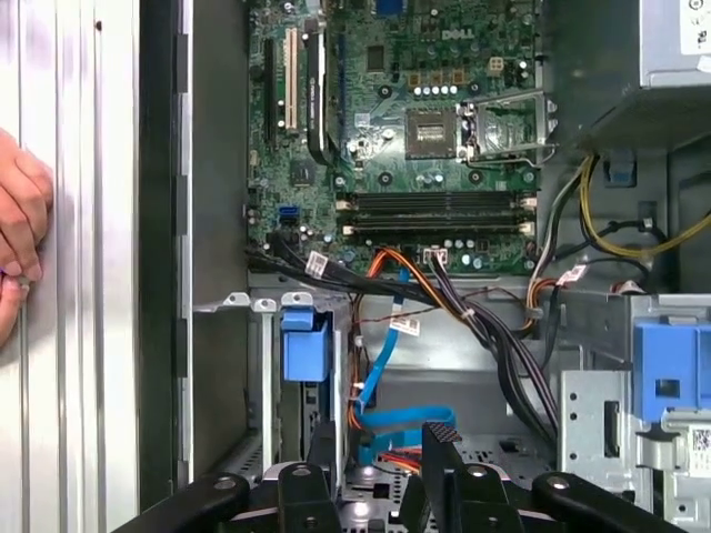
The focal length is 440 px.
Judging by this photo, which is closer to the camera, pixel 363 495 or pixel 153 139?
pixel 153 139

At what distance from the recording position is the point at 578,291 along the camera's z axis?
10.61 inches

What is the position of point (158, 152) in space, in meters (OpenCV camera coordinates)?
(-0.103, -0.063, 0.231)

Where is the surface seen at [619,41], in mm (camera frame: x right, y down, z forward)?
(148, -129, 242)

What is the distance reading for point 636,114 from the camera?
25.8 centimetres

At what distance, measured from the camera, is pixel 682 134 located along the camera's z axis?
0.295m

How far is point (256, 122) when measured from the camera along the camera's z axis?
388mm

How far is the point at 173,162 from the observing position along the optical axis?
0.232 metres

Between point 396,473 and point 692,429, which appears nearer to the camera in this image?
point 692,429

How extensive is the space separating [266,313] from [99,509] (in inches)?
13.17

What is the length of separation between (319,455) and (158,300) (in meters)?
0.144

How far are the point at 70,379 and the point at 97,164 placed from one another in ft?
0.690

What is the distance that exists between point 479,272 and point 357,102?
179mm

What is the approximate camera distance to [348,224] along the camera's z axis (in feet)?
1.197

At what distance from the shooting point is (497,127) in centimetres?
36.6

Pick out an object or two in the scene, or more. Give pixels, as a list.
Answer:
- bright blue SATA cable (372, 381)

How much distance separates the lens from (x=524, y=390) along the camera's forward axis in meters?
0.276
